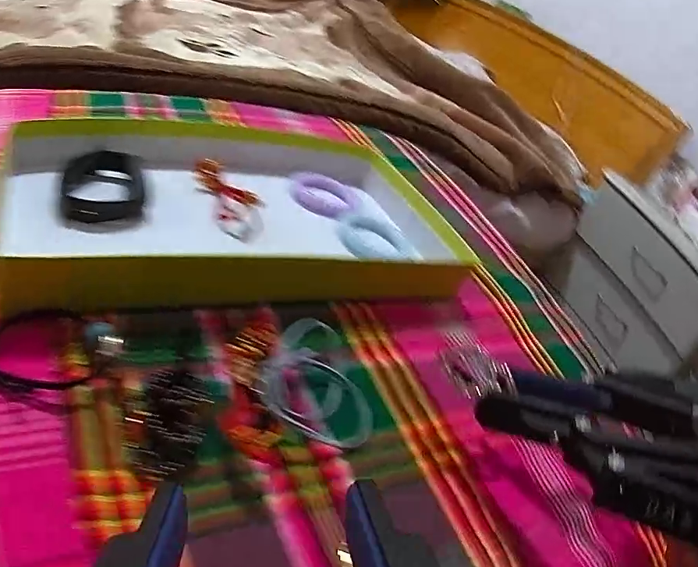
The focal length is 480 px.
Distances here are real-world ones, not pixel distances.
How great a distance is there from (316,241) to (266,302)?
75 millimetres

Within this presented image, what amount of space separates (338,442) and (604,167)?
1382 millimetres

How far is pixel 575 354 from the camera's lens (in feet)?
1.179

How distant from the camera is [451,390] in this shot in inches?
10.00

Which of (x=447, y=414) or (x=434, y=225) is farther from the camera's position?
(x=434, y=225)

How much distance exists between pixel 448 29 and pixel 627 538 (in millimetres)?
1942

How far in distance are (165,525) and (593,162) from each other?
1.497m

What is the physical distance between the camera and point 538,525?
0.676 feet

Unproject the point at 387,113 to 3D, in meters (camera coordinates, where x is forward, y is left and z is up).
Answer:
(0.691, -0.064, 0.256)

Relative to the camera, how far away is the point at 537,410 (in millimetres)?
186

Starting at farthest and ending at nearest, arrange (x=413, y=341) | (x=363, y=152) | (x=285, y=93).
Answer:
(x=285, y=93) → (x=363, y=152) → (x=413, y=341)

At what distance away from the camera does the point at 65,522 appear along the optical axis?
0.393 ft

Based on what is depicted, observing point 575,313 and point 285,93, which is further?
point 575,313

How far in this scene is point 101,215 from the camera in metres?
0.232

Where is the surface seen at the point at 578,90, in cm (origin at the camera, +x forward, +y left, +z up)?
(133.1, -74.9, 64.0)

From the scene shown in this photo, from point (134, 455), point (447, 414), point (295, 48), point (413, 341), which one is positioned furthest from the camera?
point (295, 48)

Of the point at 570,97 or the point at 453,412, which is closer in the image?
the point at 453,412

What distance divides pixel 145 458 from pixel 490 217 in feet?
2.664

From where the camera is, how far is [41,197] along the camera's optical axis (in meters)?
0.236

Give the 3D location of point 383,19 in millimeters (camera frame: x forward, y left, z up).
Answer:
(1626, -169, 1003)

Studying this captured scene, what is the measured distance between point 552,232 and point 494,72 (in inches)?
35.80

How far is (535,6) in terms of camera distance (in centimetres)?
150.3

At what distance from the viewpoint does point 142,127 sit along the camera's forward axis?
11.42 inches
